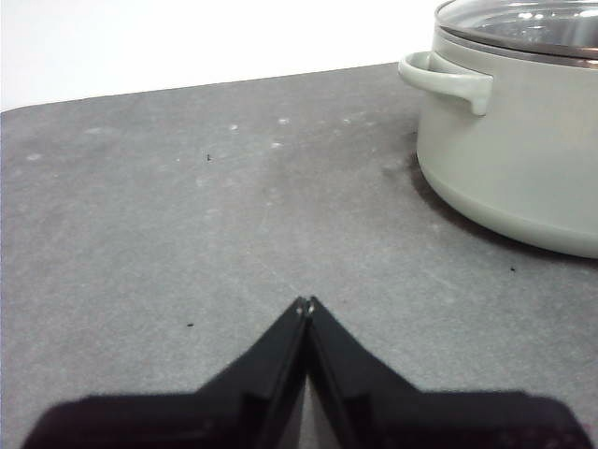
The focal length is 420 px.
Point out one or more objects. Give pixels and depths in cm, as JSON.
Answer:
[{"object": "pot", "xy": [514, 139], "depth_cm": 26.1}]

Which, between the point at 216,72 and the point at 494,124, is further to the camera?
the point at 216,72

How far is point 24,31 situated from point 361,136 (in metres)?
0.526

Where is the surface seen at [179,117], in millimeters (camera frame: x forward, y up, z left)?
(583, 148, 173)

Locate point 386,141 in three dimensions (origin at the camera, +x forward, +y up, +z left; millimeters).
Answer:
(473, 93, -90)

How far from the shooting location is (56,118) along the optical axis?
24.30 inches

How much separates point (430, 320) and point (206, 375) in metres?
0.136

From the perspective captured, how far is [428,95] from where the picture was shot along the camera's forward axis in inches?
12.58

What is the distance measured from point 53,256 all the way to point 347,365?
1.080 feet

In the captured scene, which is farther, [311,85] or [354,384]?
[311,85]

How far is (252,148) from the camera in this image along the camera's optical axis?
19.08 inches

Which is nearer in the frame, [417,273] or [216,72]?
[417,273]

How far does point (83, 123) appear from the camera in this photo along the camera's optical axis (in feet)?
1.947

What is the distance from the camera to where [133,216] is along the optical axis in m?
0.381

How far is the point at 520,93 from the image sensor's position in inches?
9.71

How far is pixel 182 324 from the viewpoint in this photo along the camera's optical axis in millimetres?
273

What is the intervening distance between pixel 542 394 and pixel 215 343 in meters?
0.181

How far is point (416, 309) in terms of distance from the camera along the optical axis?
269 mm
